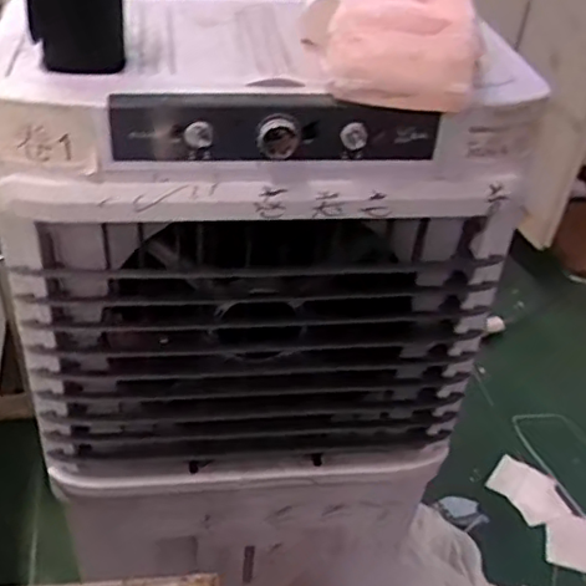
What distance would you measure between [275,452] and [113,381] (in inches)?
12.43

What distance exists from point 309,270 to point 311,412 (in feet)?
0.954

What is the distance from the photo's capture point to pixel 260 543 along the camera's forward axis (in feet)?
4.706

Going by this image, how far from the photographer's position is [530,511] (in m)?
2.230

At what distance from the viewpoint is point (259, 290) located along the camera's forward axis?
1.045 metres

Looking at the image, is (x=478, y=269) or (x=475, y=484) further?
(x=475, y=484)

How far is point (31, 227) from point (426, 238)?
0.526 m

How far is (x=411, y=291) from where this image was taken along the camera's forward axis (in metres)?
1.068

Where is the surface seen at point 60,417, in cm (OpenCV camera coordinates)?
(-35.7, 19.1, 110.1)

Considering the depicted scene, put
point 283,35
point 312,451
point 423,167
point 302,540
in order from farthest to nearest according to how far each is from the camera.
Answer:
point 302,540 → point 312,451 → point 283,35 → point 423,167

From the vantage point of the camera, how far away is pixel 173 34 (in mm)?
981

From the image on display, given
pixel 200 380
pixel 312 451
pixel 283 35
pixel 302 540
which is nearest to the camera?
pixel 283 35

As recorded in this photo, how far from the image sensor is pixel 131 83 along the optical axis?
83.0 cm

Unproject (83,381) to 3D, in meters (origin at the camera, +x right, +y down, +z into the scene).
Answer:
(-0.313, 0.132, 1.078)

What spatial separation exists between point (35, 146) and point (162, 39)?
0.255 metres

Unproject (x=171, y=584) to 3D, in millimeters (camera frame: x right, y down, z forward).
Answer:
(-137, 327, 811)

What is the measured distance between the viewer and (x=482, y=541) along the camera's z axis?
208.0 cm

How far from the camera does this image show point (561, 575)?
2.088 m

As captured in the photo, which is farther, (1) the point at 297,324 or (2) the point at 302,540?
(2) the point at 302,540

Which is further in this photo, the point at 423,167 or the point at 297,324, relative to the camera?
the point at 297,324

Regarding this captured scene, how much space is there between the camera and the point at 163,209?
0.860 m

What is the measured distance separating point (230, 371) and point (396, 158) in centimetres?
45.4

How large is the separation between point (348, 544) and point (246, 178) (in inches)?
36.26
